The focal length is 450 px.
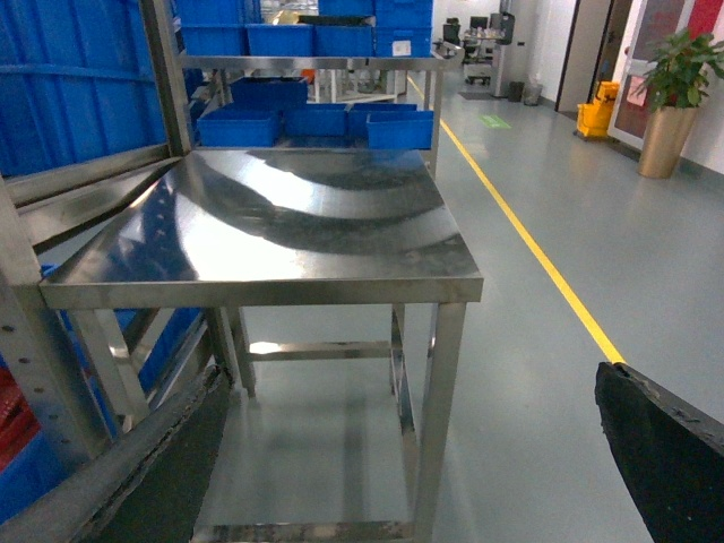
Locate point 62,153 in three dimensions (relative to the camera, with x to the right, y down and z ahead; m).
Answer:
(-0.519, -0.218, 0.763)

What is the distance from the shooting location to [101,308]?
0.549 metres

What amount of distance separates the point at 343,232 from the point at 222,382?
0.602m

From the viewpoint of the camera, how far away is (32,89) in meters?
0.715

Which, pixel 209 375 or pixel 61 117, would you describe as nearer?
pixel 209 375

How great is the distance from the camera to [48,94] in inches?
28.25

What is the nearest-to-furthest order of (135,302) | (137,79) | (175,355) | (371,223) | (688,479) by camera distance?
(688,479) → (135,302) → (371,223) → (137,79) → (175,355)

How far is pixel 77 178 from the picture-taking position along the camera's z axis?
27.41 inches

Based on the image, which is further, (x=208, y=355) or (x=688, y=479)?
(x=208, y=355)

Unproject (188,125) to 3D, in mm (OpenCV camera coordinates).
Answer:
(-421, -363, 1046)

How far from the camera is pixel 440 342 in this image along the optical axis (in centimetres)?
60.9

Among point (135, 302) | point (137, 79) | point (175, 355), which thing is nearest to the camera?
point (135, 302)

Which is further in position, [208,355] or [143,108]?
[208,355]

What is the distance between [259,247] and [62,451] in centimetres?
38.0

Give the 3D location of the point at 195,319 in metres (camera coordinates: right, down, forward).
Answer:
(-0.532, 0.114, 1.376)

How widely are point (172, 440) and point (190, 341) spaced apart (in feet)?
4.307

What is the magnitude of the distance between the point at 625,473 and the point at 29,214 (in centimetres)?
67.1

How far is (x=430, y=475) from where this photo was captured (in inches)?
30.23

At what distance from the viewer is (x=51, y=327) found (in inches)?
21.95

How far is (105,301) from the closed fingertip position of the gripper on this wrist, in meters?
0.551

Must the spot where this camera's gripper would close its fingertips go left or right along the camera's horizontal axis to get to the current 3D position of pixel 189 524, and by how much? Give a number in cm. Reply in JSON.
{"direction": "left", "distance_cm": 4.3}

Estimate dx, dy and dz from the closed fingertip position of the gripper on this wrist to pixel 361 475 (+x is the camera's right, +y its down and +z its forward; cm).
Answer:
(-3.4, 50.0, 112.4)

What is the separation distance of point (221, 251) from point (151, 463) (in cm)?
59.0

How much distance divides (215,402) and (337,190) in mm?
784

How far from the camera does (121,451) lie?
0.072m

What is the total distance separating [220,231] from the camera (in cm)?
69.0

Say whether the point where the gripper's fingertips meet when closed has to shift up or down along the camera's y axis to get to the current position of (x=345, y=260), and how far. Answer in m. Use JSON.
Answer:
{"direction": "up", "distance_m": 0.051}
